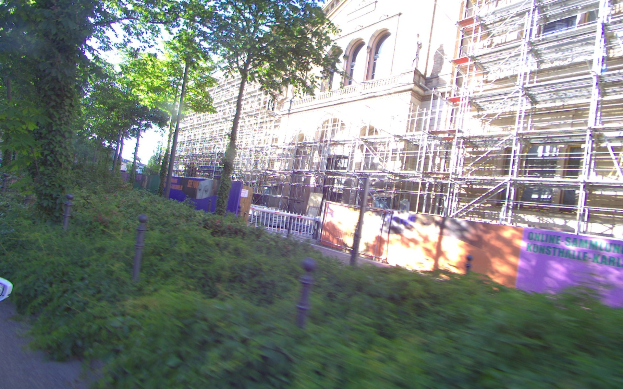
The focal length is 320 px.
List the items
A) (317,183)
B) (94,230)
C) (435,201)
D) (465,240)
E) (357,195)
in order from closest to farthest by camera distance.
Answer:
(94,230) < (465,240) < (435,201) < (357,195) < (317,183)

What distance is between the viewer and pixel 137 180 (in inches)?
925

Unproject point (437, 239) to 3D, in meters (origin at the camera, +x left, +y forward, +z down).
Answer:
(-4.35, 11.16, 1.21)

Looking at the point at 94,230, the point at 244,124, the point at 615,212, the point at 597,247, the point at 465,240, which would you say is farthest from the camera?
the point at 244,124

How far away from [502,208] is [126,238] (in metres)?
16.9

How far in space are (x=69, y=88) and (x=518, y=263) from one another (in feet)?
37.8

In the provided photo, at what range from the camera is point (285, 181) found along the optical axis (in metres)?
27.9

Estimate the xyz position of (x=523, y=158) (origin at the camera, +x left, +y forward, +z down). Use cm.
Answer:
(-1080, 1646, -223)

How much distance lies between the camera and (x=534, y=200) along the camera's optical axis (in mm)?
16030

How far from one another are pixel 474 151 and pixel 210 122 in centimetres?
3301

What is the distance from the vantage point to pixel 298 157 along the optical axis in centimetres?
2846

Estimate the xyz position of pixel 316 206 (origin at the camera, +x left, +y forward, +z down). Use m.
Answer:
(-0.21, 21.27, 0.21)

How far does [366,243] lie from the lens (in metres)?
13.5

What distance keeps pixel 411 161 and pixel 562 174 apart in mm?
7573

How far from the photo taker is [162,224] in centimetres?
744

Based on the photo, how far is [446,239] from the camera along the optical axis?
10.9 meters

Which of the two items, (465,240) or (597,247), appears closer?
(597,247)

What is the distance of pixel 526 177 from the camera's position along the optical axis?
646 inches

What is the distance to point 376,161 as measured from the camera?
869 inches

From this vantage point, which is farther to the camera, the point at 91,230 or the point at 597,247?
the point at 597,247

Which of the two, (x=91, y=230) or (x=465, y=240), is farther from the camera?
(x=465, y=240)

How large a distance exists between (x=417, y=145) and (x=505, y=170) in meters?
4.78

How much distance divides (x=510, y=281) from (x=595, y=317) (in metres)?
1.97
